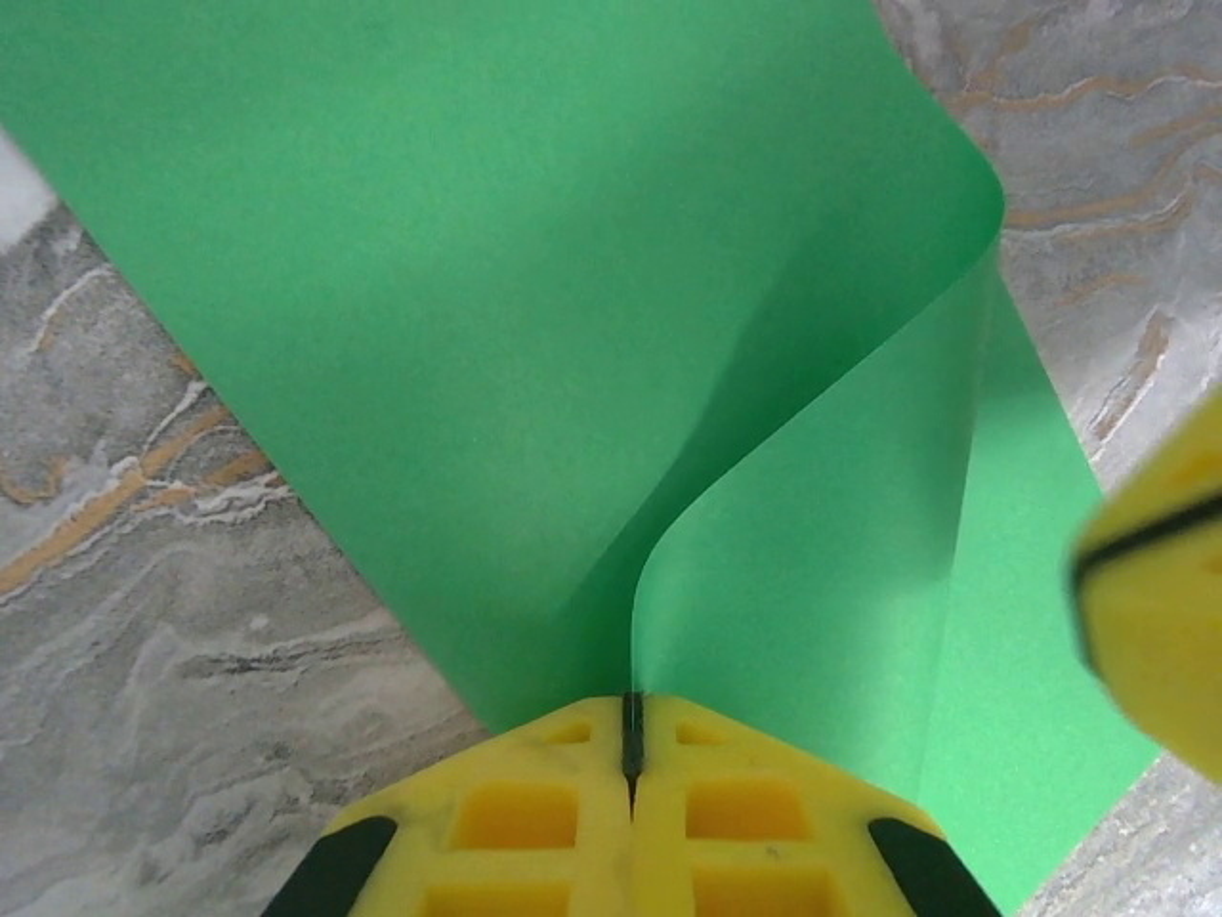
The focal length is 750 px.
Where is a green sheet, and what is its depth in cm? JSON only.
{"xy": [579, 295], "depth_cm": 8.8}
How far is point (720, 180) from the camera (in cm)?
9.3
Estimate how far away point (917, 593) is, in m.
0.11
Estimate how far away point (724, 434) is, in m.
0.10
